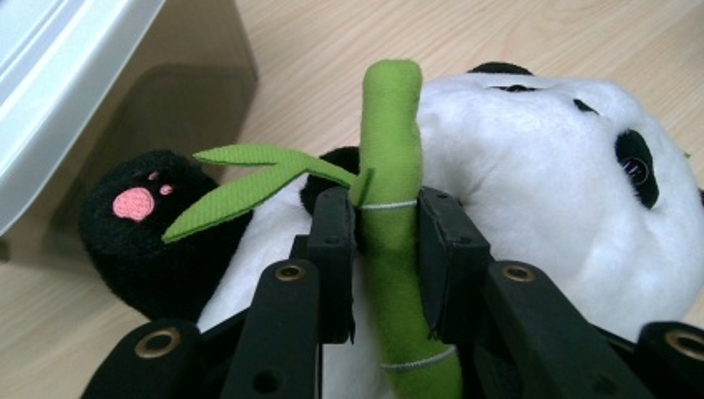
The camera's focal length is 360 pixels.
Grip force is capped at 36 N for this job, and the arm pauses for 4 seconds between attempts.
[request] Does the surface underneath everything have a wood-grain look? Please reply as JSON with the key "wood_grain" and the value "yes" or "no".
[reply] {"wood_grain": "yes"}
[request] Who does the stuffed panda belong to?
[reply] The photo can't tell us who owns the panda.
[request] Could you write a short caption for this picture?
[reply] A plush panda lies beside a plastic bin as black gripper jaws close around its green bamboo.
[request] How far does the green fabric bamboo stalk near (392, 117) lie from the point of view of this shot? No need to be exact. Tell me briefly.
[reply] Depth: 10 centimeters.
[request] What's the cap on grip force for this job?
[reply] 36 N
